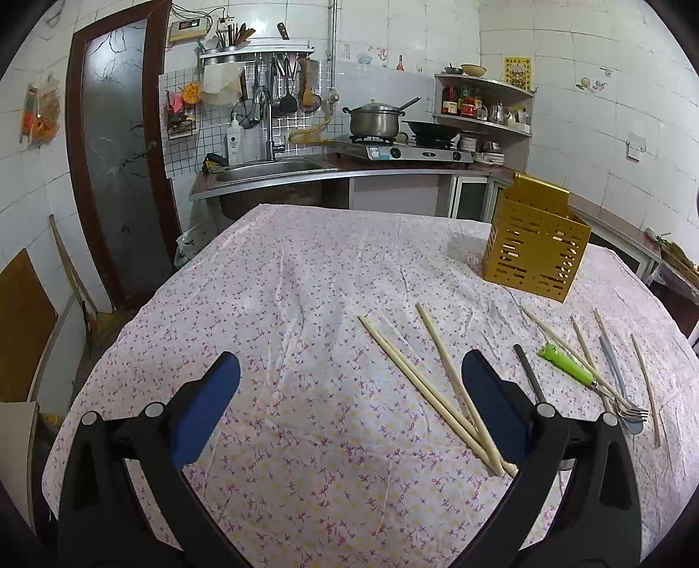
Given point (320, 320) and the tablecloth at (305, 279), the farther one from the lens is the tablecloth at (305, 279).
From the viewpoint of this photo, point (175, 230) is 130.6 cm away.
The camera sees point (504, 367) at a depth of 23.9 cm.
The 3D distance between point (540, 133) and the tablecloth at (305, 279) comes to 203.3 cm.
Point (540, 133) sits 136.0 cm from the camera.
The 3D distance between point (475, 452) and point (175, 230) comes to 164.2 cm.
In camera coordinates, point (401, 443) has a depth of 17.9 cm.
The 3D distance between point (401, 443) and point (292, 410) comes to 9.3 cm.
